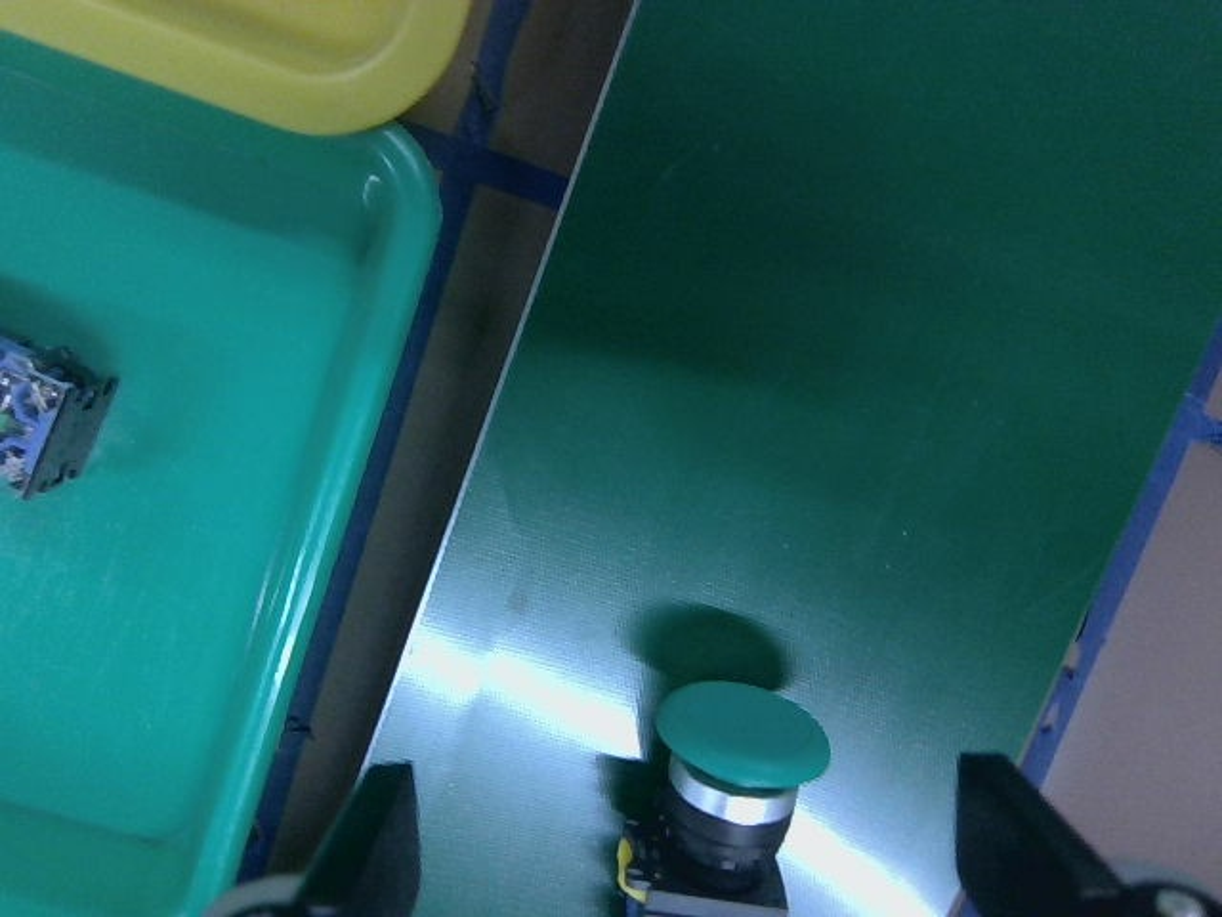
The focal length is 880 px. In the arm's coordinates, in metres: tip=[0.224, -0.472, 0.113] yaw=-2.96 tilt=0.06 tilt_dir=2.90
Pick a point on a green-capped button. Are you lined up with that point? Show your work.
Green-capped button: at (739, 734)
Going straight down, the gripper lands at: (656, 683)
Gap right in the picture ≈ 0.018 m
Gap up in the picture ≈ -0.007 m
Picture right, in the arm's axes = (cos(yaw), sin(yaw)) = (cos(-2.96), sin(-2.96)) = (-0.984, -0.181)
Picture up, in the arm's axes = (-sin(yaw), cos(yaw)) = (0.181, -0.984)
Move = gap right * picture right + gap up * picture up = 0.018 * (-0.984, -0.181) + (-0.007) * (0.181, -0.984) = (-0.019, 0.004) m
Goal = tip + move = (0.224, -0.472) + (-0.019, 0.004) = (0.205, -0.468) m
Distance to move = sqrt((-0.019)^2 + 0.004^2) = 0.019 m
Lined up (within 0.02 m)? 0.019 < 0.02, so yes
